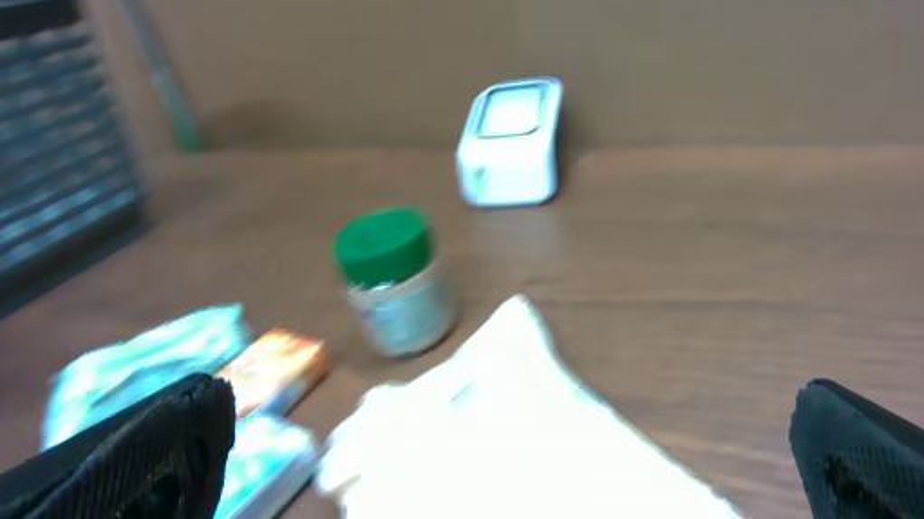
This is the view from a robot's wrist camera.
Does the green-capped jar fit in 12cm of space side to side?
Yes.
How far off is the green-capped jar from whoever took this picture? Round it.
38cm or so.
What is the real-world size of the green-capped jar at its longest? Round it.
around 10cm
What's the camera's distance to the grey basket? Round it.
58cm from the camera.
